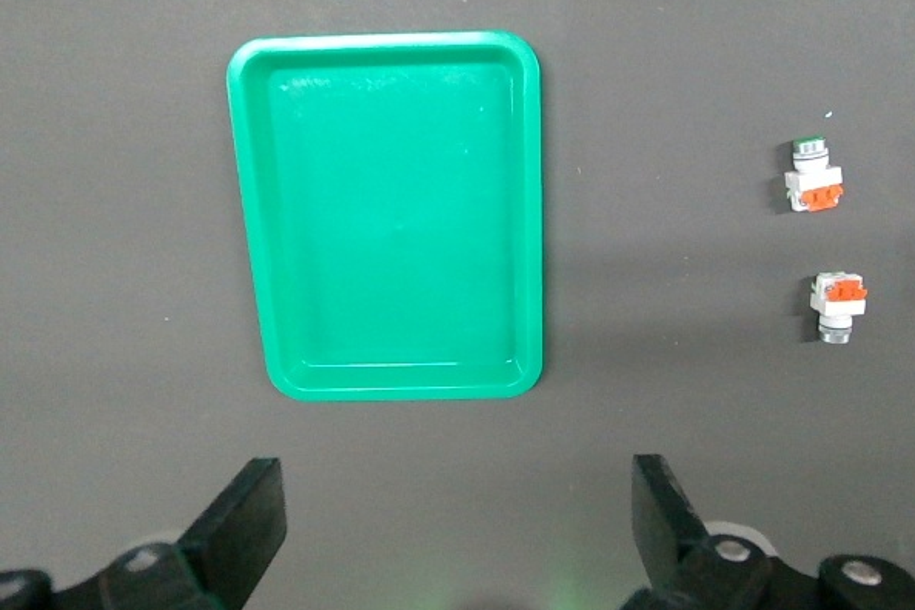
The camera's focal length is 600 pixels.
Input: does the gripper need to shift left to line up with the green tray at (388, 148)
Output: Yes
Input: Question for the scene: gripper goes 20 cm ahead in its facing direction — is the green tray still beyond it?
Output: Yes
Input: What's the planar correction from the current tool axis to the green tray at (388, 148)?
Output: 8.8 cm left; 13.8 cm up
